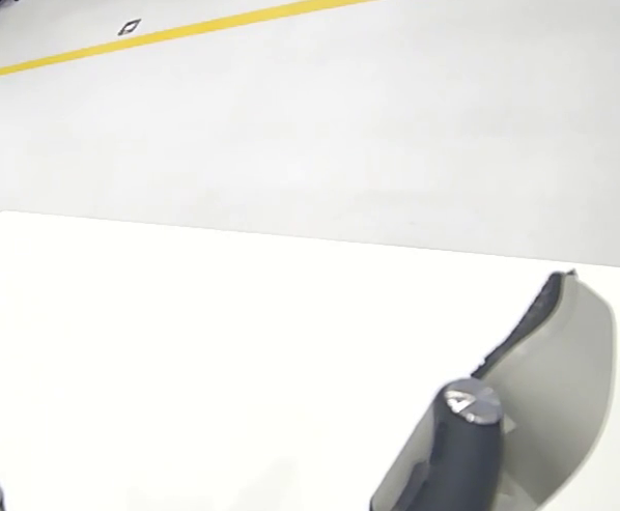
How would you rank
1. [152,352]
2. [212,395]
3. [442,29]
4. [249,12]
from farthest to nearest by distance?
1. [249,12]
2. [442,29]
3. [152,352]
4. [212,395]

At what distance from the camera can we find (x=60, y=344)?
55.9 centimetres

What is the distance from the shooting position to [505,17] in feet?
5.22

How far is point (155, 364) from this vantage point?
1.660 feet

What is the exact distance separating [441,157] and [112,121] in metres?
1.34

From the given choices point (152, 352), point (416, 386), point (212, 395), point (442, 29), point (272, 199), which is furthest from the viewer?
point (442, 29)

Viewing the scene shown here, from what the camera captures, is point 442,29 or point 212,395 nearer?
point 212,395

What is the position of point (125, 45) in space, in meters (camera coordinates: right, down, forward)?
(-0.921, -1.060, 2.315)

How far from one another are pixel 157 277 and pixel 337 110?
115.3 centimetres

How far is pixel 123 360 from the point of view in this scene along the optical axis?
1.709 feet

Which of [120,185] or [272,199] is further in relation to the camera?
[120,185]

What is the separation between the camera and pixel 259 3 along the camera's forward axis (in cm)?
212.1

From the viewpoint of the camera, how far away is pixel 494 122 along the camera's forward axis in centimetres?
136.4

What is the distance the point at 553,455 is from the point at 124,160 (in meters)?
1.89

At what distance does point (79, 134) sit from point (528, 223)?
173.6 centimetres

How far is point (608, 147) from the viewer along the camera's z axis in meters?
1.22

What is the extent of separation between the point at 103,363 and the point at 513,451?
0.53 meters

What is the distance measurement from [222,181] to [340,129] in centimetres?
40.0

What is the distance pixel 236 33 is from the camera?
2046 mm

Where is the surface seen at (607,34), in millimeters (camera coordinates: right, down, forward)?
(790, -593, 1420)

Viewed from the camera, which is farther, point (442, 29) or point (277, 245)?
point (442, 29)

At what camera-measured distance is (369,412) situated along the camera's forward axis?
0.42 meters

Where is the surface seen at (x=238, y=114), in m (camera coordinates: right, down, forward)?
(-0.260, -0.503, 1.725)
